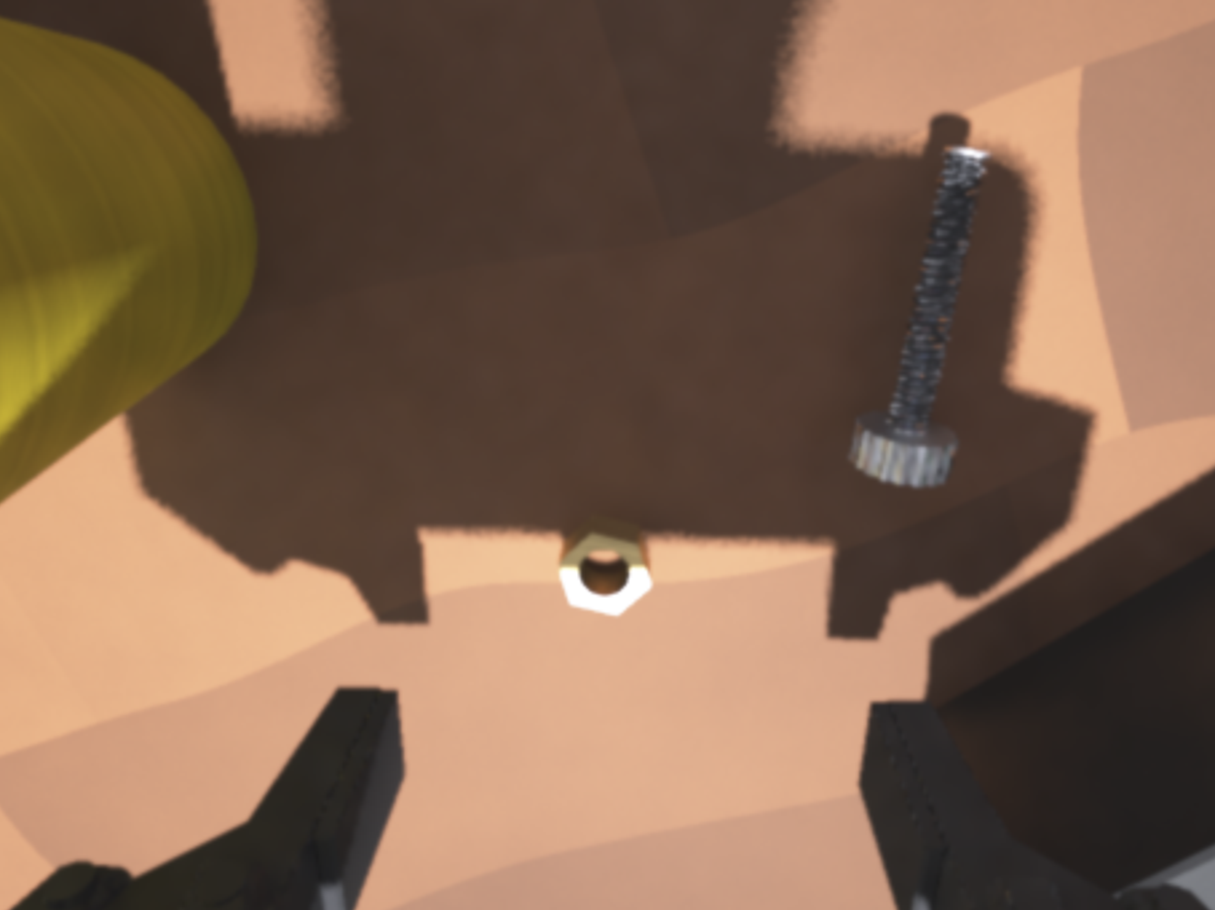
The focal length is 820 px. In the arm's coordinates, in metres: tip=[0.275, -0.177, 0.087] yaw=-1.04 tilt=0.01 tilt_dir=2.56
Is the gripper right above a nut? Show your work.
Nut: at (598, 582)
Going straight down, the gripper lands at: (637, 638)
Error right in the image ≈ -0.007 m
Error up in the image ≈ 0.012 m
Image right, in the arm's axes = (cos(yaw), sin(yaw)) = (cos(-1.04), sin(-1.04)) = (0.506, -0.862)
Image up, in the arm's axes = (-sin(yaw), cos(yaw)) = (0.862, 0.506)
Move = error right · image right + error up · image up = -0.007 · (0.506, -0.862) + 0.012 · (0.862, 0.506) = (0.007, 0.012) m
Goal = tip + move = (0.275, -0.177) + (0.007, 0.012) = (0.282, -0.165) m
Length of the move = √(0.007² + 0.012²) = 0.014 m
Lined up (within 0.02 m)? 0.014 < 0.02, so yes
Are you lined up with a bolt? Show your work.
Bolt: at (908, 429)
Going straight down, the gripper lands at: (637, 638)
Error right in the image ≈ 0.037 m
Error up in the image ≈ 0.043 m
Image right, in the arm's axes = (cos(yaw), sin(yaw)) = (cos(-1.04), sin(-1.04)) = (0.506, -0.862)
Image up, in the arm's axes = (-sin(yaw), cos(yaw)) = (0.862, 0.506)
Move = error right · image right + error up · image up = 0.037 · (0.506, -0.862) + 0.043 · (0.862, 0.506) = (0.056, -0.010) m
Goal = tip + move = (0.275, -0.177) + (0.056, -0.010) = (0.331, -0.187) m
Length of the move = √(0.056² + (-0.010)²) = 0.057 m
Lined up (within 0.02 m)? 0.057 ≥ 0.02, so no
